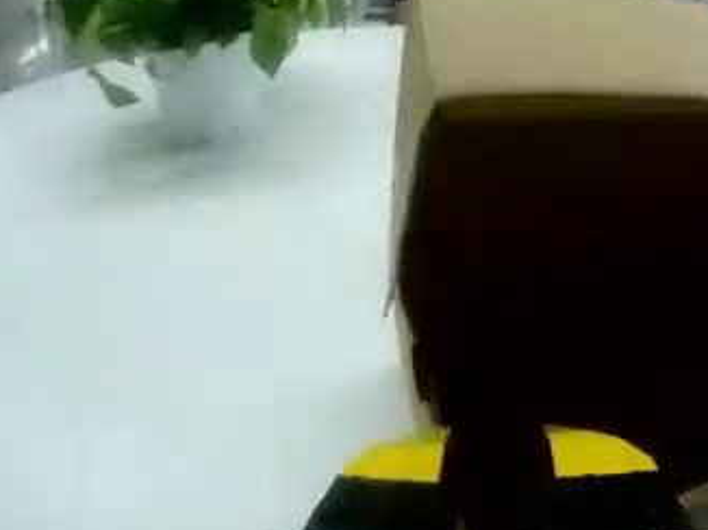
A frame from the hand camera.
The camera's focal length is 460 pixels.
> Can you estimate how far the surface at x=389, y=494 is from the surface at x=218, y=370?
Approximately 233 mm.
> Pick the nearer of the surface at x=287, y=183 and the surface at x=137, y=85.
The surface at x=287, y=183.
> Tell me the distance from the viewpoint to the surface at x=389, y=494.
Approximately 85 mm.
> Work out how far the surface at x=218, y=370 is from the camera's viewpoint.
Approximately 295 mm.
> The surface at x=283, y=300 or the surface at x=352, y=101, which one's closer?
The surface at x=283, y=300.
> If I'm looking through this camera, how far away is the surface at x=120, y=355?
Approximately 310 mm.
